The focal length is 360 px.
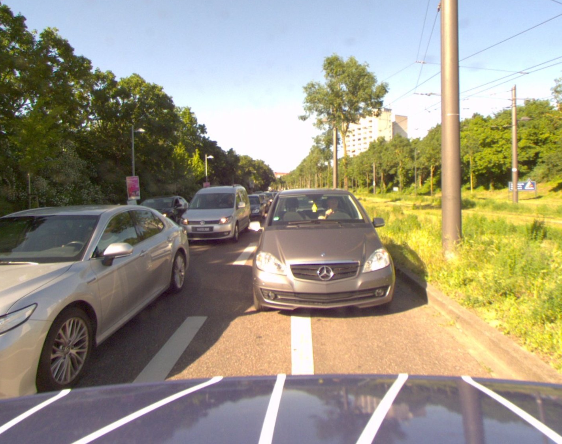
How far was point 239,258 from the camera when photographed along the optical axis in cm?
917

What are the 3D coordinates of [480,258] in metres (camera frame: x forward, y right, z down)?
(6.22, 3.42, 0.62)

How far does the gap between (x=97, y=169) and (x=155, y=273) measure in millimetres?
27430

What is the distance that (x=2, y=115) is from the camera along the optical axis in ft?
64.3

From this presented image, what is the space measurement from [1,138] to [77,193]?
520 cm

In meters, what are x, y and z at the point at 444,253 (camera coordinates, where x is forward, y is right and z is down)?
(6.32, 2.86, 0.54)

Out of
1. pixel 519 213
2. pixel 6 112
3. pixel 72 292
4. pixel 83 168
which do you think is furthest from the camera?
pixel 83 168

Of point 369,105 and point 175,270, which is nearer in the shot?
point 175,270

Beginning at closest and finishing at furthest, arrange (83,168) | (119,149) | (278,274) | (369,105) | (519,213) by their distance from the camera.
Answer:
(278,274) < (369,105) < (519,213) < (83,168) < (119,149)

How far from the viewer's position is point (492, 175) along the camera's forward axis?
164 feet

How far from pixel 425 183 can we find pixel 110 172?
6320 cm

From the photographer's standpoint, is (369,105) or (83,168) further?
(83,168)

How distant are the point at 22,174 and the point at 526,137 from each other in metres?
53.5

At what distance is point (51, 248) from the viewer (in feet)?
15.1

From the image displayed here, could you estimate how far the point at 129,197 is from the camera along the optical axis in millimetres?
24840

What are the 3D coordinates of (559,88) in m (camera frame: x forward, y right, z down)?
(18.74, 14.94, -7.15)

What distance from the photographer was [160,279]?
5.11 metres

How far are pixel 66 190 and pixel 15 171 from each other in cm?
308

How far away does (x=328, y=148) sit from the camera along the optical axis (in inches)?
1190

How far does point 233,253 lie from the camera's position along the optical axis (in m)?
10.1

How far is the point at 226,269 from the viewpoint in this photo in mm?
7949

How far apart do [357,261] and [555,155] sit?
138 ft

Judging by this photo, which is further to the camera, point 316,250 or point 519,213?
point 519,213
